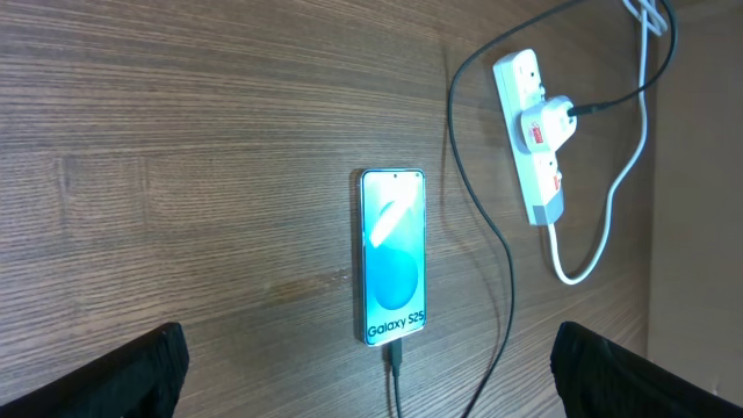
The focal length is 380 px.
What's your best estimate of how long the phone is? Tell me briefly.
The longest visible dimension of the phone is 0.146 m.

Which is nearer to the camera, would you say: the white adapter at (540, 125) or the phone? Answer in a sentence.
For the white adapter at (540, 125) versus the phone, closer to the camera is the phone.

